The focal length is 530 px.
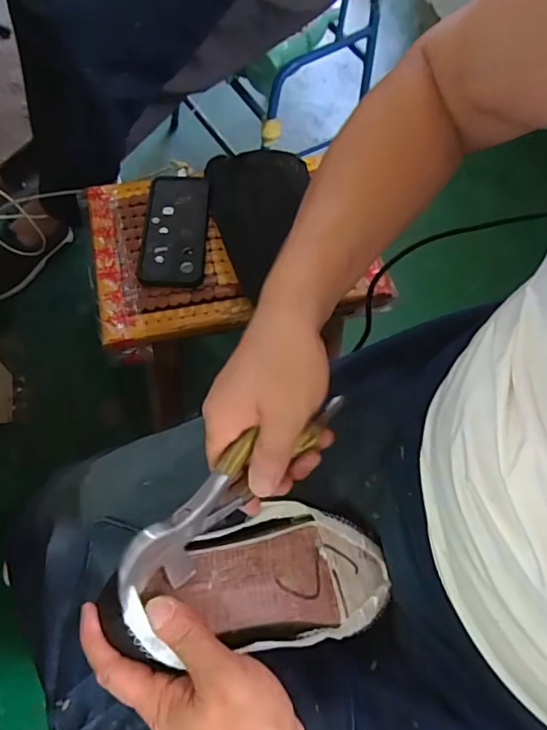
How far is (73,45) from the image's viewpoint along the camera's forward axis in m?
0.756

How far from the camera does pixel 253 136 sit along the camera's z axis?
1.383 m

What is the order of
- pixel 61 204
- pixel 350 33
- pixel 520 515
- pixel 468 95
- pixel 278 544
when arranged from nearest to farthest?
pixel 520 515
pixel 468 95
pixel 278 544
pixel 61 204
pixel 350 33

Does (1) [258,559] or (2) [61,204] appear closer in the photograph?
(1) [258,559]

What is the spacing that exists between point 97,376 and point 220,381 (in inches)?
40.85

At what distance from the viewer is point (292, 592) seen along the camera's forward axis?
370mm

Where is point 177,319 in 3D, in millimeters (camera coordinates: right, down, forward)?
(-115, -55, 614)

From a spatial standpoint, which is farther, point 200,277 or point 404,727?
point 200,277

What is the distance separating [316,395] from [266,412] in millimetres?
34

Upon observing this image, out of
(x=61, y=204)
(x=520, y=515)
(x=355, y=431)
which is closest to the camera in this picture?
(x=520, y=515)

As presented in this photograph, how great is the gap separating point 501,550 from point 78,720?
34.1cm

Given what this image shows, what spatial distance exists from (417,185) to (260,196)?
1.184 feet

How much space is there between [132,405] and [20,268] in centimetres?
40.3

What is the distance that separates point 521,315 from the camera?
310mm

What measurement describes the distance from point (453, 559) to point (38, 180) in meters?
1.281

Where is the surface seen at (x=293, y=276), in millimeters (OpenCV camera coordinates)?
(12, -57, 336)

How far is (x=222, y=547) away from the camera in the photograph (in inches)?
14.50

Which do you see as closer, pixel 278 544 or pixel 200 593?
pixel 200 593

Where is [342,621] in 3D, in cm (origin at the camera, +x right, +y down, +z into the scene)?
(4.6, 17.8, 38.1)

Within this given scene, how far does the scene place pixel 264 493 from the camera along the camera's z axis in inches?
13.39

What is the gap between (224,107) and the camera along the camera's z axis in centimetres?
126.0

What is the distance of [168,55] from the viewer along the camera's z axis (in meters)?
0.796

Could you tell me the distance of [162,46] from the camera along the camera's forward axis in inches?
30.49
